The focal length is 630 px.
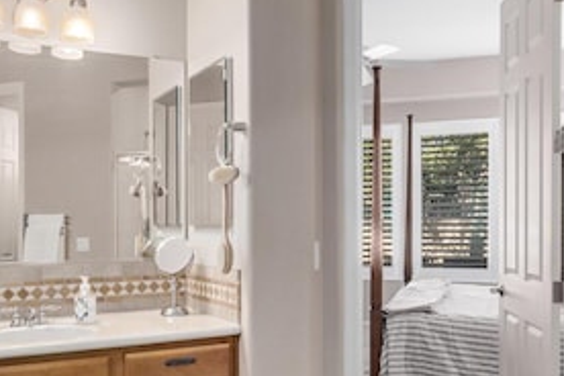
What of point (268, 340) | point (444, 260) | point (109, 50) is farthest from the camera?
point (444, 260)

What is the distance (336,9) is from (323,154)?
1.97 feet

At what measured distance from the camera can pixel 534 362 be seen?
108 inches

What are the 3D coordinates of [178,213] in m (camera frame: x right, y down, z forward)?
(-0.47, 0.12, 2.81)

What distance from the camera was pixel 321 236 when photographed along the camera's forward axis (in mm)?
2614

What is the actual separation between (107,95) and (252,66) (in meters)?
0.77

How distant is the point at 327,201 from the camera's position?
2637mm

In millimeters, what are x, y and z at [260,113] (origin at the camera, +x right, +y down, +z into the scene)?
(-86, -272, 2343)

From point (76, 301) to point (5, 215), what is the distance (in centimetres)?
46

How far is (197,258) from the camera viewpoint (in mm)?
2708

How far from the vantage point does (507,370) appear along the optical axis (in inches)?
123

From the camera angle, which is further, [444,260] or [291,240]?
[444,260]

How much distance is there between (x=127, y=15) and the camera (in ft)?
9.21

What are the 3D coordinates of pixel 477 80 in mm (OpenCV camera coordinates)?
(1845, -1007, 6195)

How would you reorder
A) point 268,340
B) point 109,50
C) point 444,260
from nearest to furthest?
point 268,340 < point 109,50 < point 444,260

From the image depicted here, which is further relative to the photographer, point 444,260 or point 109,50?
point 444,260

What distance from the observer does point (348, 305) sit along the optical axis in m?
2.61

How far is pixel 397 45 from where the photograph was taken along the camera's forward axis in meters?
5.77

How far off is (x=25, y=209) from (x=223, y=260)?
34.6 inches

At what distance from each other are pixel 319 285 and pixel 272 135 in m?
0.66

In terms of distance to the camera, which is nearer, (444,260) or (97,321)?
(97,321)

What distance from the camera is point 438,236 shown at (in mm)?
6223

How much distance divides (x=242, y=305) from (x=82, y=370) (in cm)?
62
